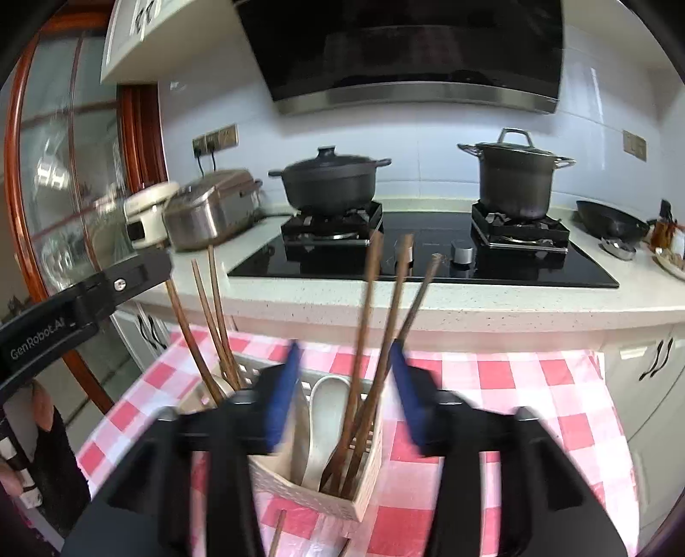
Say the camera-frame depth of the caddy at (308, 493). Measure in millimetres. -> Roughly 141 millimetres.
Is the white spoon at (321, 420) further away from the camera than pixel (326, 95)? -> No.
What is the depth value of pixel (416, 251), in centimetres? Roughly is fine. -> Looks like 50 centimetres.
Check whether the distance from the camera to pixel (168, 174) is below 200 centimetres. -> Yes.
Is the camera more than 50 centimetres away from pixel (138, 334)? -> Yes.
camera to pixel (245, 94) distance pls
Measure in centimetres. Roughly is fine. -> Pixel (245, 94) sits about 78 centimetres away.
